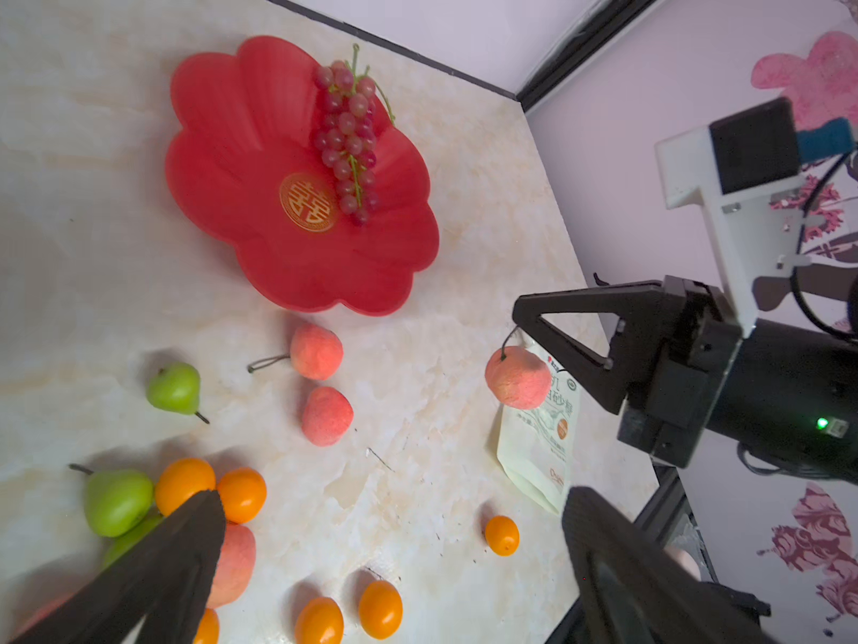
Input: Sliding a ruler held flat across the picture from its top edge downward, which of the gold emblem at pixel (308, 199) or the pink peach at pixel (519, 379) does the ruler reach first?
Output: the gold emblem
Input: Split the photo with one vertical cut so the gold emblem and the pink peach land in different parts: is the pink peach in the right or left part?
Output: right
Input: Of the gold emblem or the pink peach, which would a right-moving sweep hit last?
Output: the pink peach
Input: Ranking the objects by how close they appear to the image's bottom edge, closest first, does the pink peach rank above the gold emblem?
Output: yes
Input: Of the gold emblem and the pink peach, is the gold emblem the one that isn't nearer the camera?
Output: yes
